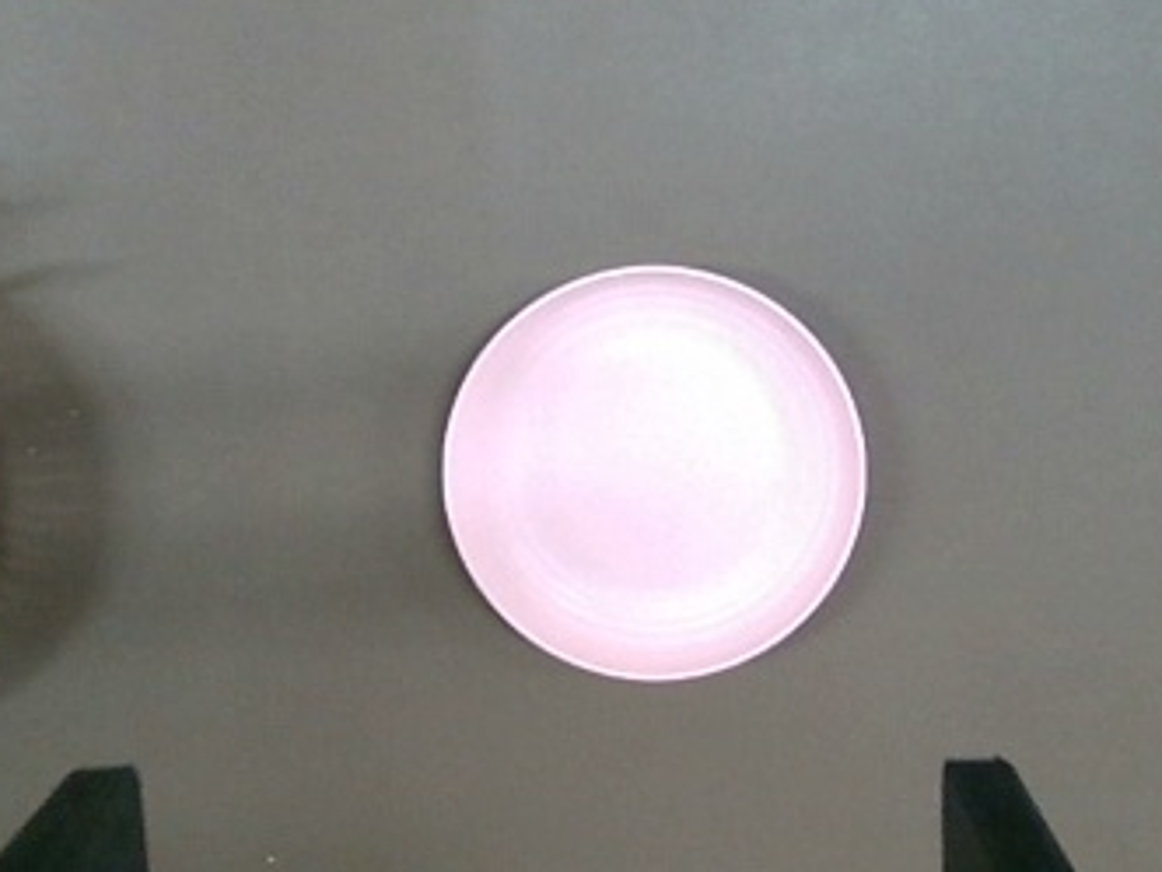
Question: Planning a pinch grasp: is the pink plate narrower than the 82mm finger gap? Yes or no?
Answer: no

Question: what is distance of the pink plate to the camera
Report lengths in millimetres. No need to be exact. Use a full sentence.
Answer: As far as I can tell, the pink plate is 643mm from the camera.

